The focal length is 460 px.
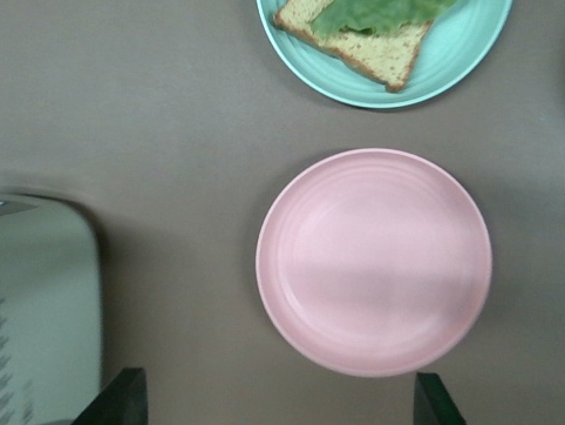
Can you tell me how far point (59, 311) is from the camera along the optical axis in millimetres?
355

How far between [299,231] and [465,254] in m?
0.147

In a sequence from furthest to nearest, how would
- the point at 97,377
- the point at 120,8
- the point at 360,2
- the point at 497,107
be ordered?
the point at 97,377 → the point at 120,8 → the point at 497,107 → the point at 360,2

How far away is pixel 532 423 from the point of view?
409 mm

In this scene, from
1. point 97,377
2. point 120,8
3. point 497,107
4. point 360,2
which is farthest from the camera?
point 97,377

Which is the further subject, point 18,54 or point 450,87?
point 18,54

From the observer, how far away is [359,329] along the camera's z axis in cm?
41.4

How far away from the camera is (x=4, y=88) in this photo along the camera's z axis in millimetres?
419

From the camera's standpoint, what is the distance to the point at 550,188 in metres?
0.378

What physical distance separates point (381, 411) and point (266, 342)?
0.129 m

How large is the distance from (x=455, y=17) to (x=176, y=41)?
232mm

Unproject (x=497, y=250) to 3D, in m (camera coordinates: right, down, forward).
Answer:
(0.191, 0.034, 0.391)

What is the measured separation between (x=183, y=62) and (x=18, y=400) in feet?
0.938

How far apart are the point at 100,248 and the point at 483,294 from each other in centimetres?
34.9

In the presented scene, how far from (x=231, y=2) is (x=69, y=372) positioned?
1.091ft

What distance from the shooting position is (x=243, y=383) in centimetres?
43.7

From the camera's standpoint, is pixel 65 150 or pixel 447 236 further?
pixel 65 150

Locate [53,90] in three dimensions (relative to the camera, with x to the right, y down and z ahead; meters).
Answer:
(-0.202, -0.107, 0.414)

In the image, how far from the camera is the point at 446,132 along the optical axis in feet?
1.252

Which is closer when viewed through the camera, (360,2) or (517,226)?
(360,2)

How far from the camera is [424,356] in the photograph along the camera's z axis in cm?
39.8

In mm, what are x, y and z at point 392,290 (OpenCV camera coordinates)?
(100, 71, 407)

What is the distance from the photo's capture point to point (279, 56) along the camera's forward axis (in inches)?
15.30
